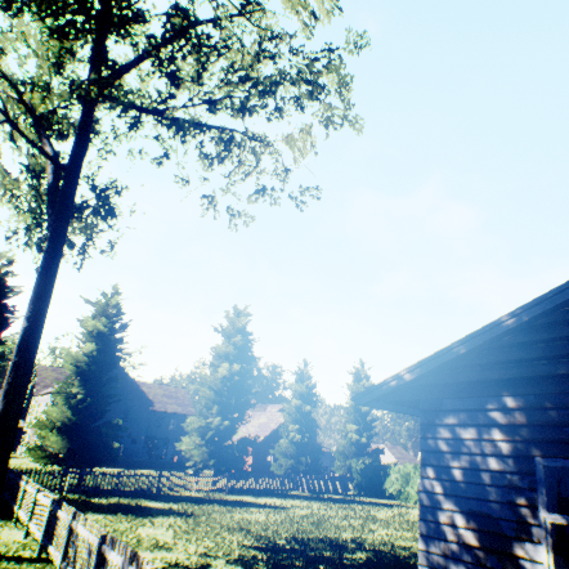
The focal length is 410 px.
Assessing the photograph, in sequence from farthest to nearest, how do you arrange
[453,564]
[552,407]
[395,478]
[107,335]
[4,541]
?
1. [395,478]
2. [107,335]
3. [4,541]
4. [453,564]
5. [552,407]

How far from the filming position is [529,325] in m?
6.42

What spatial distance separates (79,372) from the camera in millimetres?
25703

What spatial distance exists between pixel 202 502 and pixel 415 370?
19.9 metres

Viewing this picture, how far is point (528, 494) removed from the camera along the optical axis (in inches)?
221

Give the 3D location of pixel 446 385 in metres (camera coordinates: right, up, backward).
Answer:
(3.03, -1.90, -7.30)

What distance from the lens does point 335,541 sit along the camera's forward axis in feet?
48.1

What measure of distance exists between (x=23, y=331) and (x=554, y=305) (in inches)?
527

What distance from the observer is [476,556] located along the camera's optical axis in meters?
5.91

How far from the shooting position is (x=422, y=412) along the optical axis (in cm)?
750

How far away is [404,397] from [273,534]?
1067cm

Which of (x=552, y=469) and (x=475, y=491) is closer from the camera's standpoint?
(x=475, y=491)

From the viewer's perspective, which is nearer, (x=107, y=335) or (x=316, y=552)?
(x=316, y=552)

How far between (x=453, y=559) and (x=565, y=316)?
14.1 ft

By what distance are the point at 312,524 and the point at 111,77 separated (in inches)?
745

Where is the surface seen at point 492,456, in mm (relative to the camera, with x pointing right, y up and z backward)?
(3382, -2801, -6215)

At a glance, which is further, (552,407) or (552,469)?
(552,469)

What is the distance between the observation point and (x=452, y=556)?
6.20 meters

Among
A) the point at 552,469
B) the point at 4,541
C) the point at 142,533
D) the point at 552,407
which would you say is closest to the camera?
the point at 552,407

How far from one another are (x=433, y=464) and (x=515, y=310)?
10.2ft

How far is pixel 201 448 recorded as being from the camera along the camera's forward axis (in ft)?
96.7

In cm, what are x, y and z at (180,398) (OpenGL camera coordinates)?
(-1607, -1840, -6618)

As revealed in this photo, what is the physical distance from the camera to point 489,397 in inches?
259
